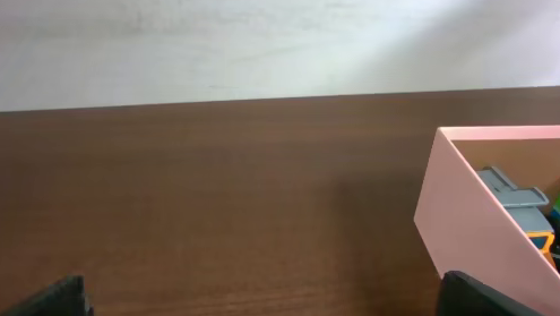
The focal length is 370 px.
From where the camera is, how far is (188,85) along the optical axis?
1.979 feet

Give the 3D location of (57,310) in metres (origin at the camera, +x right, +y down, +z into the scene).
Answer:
(-0.050, 0.034, 0.079)

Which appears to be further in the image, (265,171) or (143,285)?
(265,171)

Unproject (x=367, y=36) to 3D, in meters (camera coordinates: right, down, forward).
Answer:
(0.137, -0.191, 0.587)

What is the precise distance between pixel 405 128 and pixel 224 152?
0.849 feet

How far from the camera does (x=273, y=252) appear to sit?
335 millimetres

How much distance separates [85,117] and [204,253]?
0.37 m

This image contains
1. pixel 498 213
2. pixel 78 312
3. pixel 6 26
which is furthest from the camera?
pixel 6 26

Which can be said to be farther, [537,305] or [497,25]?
[497,25]

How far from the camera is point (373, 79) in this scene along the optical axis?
24.57 inches

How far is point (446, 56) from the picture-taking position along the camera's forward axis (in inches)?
24.18

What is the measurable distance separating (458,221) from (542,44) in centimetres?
51.1

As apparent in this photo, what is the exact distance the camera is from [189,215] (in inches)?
14.80

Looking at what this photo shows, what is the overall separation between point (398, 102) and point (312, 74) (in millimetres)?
148

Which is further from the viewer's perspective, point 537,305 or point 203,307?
point 203,307

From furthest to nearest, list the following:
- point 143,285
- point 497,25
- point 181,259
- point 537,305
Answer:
point 497,25 > point 181,259 > point 143,285 > point 537,305

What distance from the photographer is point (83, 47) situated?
1.830ft

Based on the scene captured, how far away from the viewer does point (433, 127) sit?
1.745ft

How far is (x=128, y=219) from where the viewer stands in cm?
37.1

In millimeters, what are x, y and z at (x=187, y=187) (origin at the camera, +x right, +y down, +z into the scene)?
(-107, 34, 418)

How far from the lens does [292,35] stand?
57.8 centimetres

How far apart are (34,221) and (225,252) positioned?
208mm

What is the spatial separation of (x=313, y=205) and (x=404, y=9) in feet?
1.20
